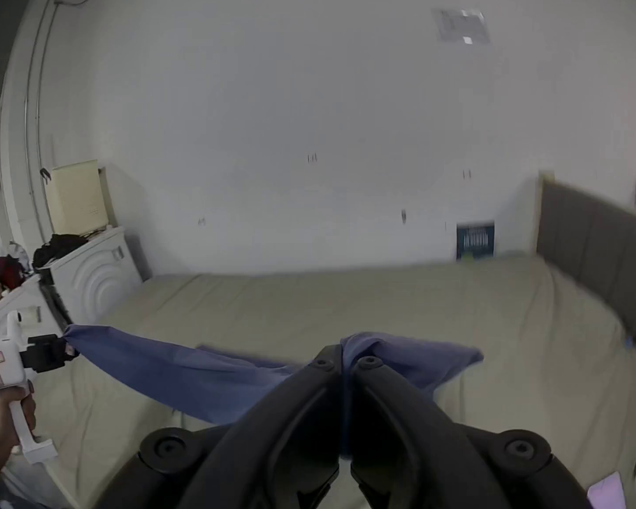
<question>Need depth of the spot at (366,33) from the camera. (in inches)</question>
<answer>26.7</answer>
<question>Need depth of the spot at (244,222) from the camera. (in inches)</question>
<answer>44.6</answer>
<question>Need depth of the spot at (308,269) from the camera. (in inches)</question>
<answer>45.3</answer>
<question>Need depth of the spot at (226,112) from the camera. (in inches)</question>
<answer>37.0</answer>
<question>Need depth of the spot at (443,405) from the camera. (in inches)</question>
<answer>14.7</answer>
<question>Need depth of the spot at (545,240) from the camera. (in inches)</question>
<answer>26.3</answer>
